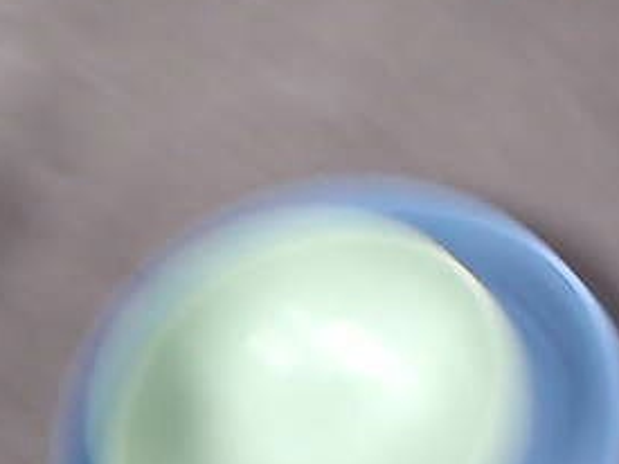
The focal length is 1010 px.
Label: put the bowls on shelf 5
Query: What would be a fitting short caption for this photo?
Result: A pale green bowl rests inside a blue bowl on a greyish-brown surface.
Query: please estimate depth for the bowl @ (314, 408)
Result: It's roughly 0.38 meters from the lens.
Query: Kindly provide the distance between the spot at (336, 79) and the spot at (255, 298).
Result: They're about 0.13 meters apart.
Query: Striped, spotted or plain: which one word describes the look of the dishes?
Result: Plain
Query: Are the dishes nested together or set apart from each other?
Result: They are nested, one inside the other.
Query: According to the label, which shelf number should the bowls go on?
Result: The bowls should go on shelf 5.
